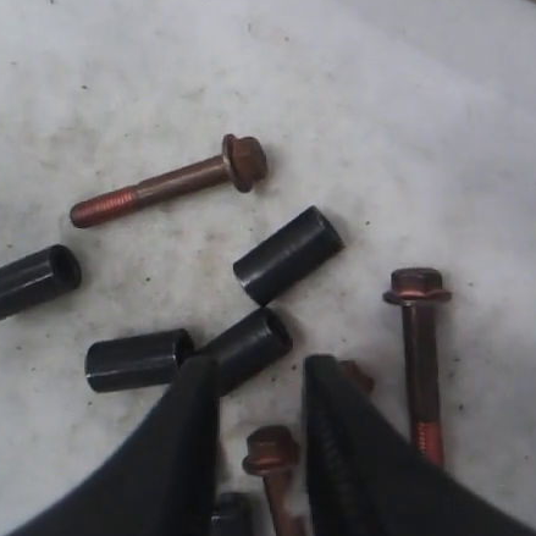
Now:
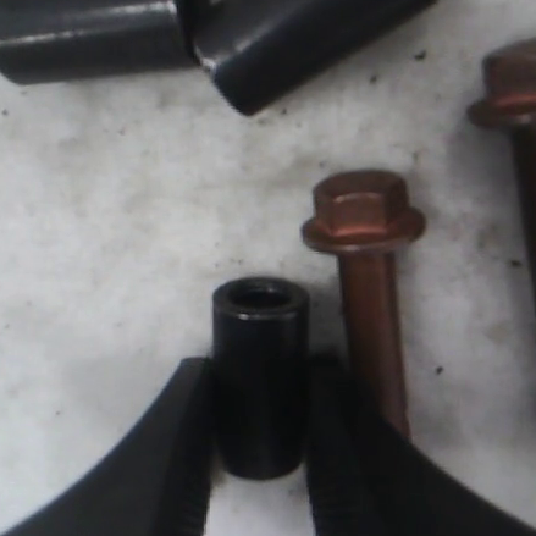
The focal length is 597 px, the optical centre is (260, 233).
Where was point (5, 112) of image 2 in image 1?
[90, 403]
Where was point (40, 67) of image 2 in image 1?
[113, 386]
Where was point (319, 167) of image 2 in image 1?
[251, 424]
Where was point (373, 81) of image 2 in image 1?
[274, 380]
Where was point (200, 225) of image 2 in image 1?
hidden
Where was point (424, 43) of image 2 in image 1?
[295, 363]
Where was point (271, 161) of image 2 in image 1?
[228, 423]
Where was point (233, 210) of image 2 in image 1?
hidden
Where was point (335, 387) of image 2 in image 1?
on the gripper
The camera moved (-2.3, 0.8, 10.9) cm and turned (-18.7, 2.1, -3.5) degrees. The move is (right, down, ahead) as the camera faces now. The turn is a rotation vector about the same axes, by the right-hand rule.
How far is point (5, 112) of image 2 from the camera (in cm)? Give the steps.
In image 1: (90, 403)
Lens distortion: small
Corrected for the turn = (90, 403) rotated by (18.7, -2.1, 3.5) degrees = (68, 194)
Parallax in y = 194 − 112 = 82 px
Pixels from centre = 194 − 233 = -39 px
Depth = (focal length × move down − pixels from centre × move ahead) / parallax = (597 × 0.8 − (-39) × 10.9) / 82 = (477.6 − (-425.1)) / 82 = 902.7 / 82 = 11.0 cm
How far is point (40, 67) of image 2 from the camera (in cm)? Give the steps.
In image 1: (113, 386)
Lens distortion: small
Corrected for the turn = (113, 386) rotated by (18.7, -2.1, 3.5) degrees = (91, 179)
Parallax in y = 179 − 67 = 112 px
Pixels from centre = 179 − 233 = -54 px
Depth = (focal length × move down − pixels from centre × move ahead) / parallax = (597 × 0.8 − (-54) × 10.9) / 112 = (477.6 − (-588.6)) / 112 = 1066.2 / 112 = 9.5 cm
